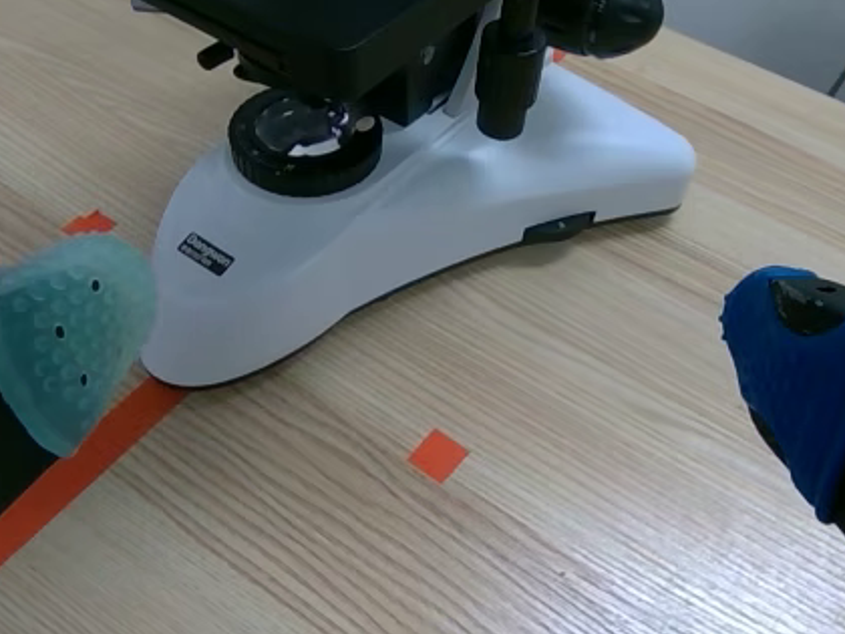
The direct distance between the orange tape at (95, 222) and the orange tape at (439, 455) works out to 8.5 inches.
